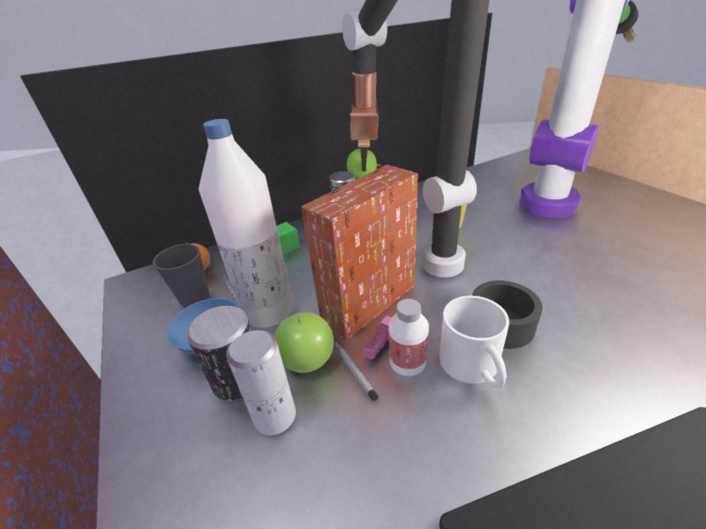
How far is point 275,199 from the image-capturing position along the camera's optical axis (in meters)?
1.12

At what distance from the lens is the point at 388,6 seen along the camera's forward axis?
1.987 ft

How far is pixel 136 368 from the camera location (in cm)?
56.1

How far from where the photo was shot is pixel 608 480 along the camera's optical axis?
0.38m

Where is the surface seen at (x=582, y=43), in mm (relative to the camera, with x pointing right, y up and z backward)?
(391, 377, -644)

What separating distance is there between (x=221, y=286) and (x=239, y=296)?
0.14 m

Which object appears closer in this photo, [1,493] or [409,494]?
[409,494]

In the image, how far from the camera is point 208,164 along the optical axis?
472mm

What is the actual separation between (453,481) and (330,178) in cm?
58.4

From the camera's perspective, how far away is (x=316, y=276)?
1.785ft

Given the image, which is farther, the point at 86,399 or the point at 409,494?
the point at 86,399

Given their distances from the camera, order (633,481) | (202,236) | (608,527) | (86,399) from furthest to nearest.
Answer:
(202,236), (86,399), (633,481), (608,527)

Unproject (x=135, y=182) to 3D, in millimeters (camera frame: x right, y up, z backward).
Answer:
(-531, 202, -922)

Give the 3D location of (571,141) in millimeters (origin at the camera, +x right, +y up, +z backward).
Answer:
(421, 237, -728)

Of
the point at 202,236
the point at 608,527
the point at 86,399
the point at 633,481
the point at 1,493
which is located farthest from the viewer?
the point at 202,236

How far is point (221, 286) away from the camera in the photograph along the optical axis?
70.4 centimetres

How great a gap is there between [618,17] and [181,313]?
33.70 inches

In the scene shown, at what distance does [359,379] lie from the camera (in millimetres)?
507

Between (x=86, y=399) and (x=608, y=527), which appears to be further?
(x=86, y=399)

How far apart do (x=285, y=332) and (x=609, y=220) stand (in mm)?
714

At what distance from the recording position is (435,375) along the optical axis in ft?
1.68

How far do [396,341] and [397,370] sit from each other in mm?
58

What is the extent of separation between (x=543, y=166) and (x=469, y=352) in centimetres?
52.3
